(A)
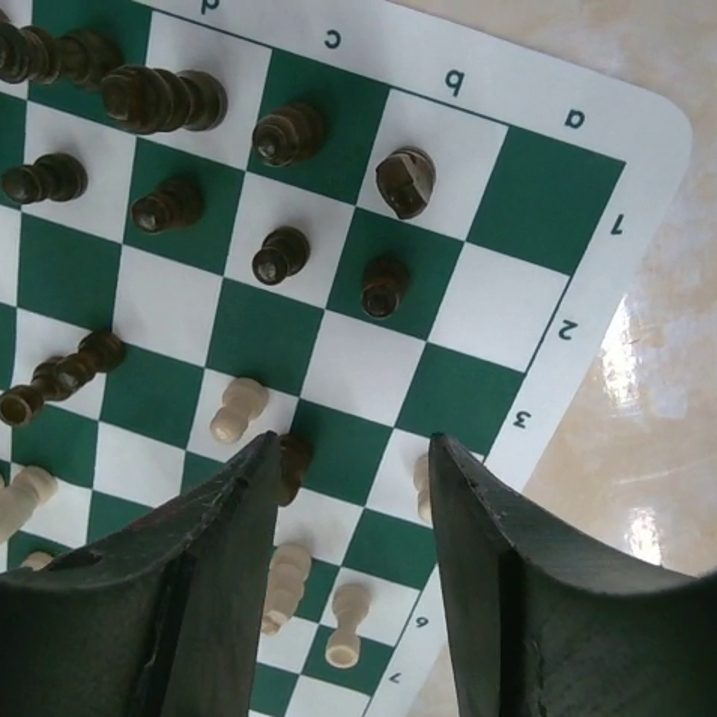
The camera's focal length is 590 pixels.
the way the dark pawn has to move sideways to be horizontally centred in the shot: right.
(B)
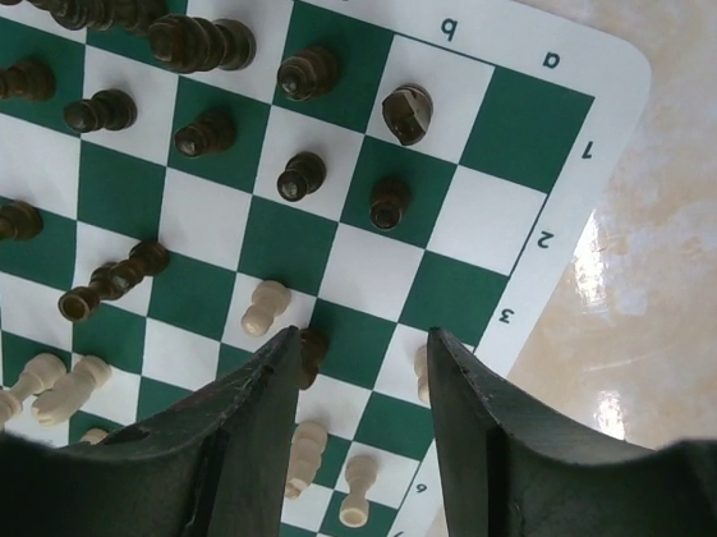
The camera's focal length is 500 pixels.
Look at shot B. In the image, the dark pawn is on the left.
